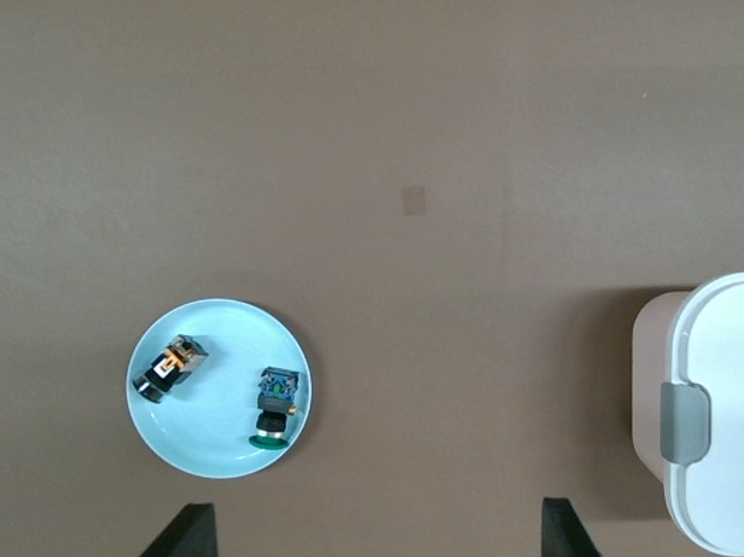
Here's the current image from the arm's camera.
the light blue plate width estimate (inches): 7
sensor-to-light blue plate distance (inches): 23
